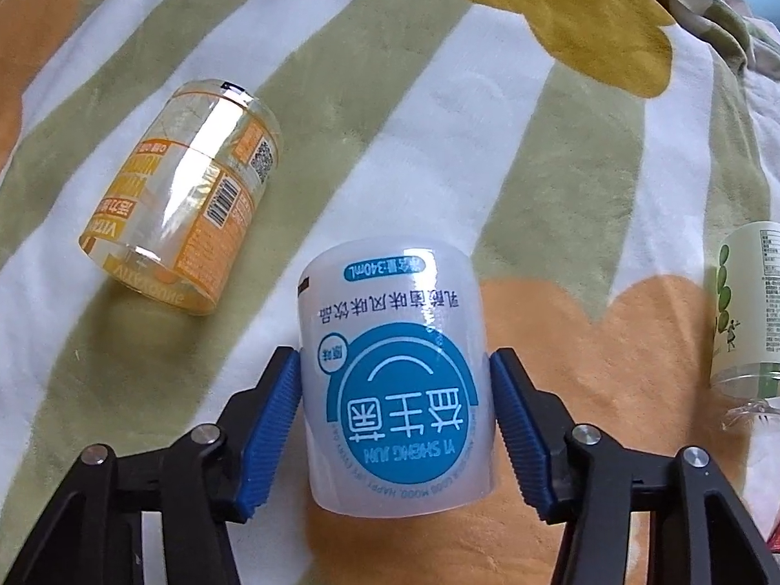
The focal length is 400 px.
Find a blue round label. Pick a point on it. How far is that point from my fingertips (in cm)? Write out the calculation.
Where the fingertips would meet: at (395, 367), depth ≈ 12.9 cm
Blue round label: at (400, 394), depth ≈ 9.4 cm
Ahead = object depth − fingertip depth = 9.4 − 12.9 = -3.5 cm
Right of the fingertips ≈ 0.1 cm
Down from the fingertips ≈ -0.3 cm
Total distance = √(ahead² + right² + down²) = √((-3.5)² + 0.1² + (-0.3)²) = 3.5 cm
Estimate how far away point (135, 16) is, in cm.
20.7
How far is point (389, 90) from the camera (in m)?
0.198
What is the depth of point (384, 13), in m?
0.220
